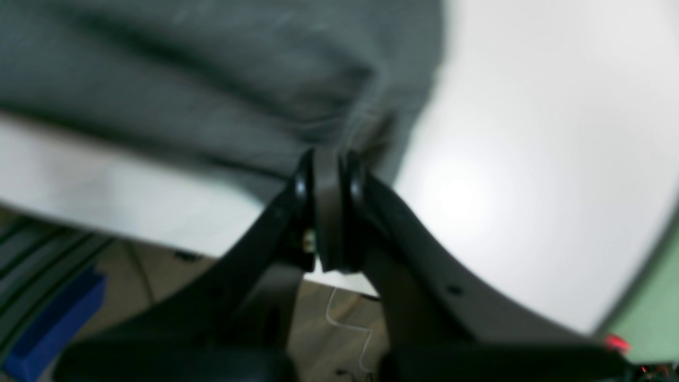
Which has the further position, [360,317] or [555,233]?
[360,317]

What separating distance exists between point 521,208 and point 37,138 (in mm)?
253

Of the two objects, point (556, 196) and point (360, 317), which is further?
point (360, 317)

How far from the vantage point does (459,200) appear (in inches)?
6.65

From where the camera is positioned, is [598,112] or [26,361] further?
[26,361]

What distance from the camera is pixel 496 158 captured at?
6.42 inches

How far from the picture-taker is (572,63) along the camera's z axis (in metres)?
0.15

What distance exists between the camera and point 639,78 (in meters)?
0.16

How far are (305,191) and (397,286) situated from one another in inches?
1.62

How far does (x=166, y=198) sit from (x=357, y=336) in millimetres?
1185

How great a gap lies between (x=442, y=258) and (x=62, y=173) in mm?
172

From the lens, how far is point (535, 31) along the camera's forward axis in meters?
0.14

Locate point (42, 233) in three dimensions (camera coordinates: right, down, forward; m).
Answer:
(-0.267, 0.037, 0.256)

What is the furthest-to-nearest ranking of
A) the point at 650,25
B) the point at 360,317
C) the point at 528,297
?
the point at 360,317
the point at 528,297
the point at 650,25

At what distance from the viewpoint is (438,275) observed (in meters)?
0.06

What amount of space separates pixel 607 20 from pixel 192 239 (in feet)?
0.80

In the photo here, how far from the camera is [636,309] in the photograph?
223 mm

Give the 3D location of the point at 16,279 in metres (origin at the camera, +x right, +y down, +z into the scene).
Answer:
(-0.262, 0.072, 0.230)

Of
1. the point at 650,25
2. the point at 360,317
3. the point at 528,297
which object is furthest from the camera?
the point at 360,317

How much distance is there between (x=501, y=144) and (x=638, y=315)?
203 millimetres

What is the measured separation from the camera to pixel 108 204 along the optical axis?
14.5 cm

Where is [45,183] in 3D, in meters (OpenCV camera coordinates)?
(-0.140, -0.004, 0.136)

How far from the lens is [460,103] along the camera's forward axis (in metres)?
0.15
